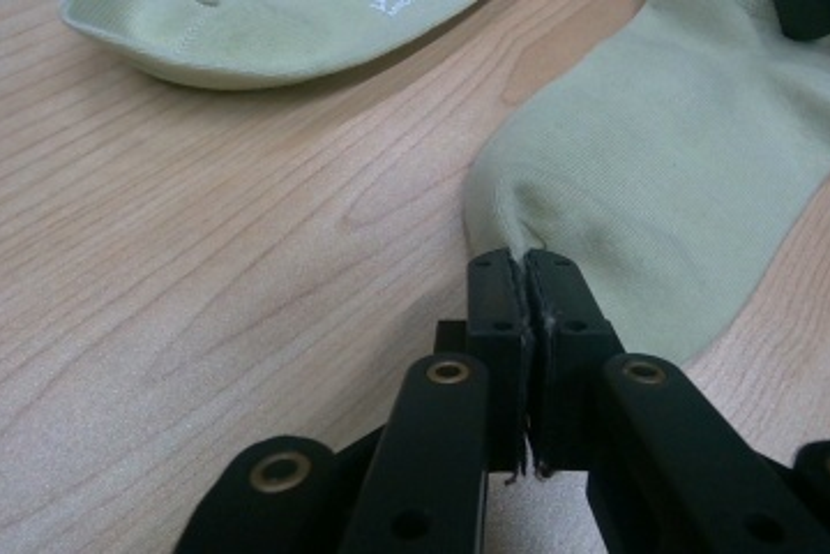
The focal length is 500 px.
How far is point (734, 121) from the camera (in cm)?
14.9
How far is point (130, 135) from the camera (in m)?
0.117
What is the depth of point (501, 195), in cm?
10.4
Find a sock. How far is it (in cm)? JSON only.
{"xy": [651, 169], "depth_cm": 13.6}
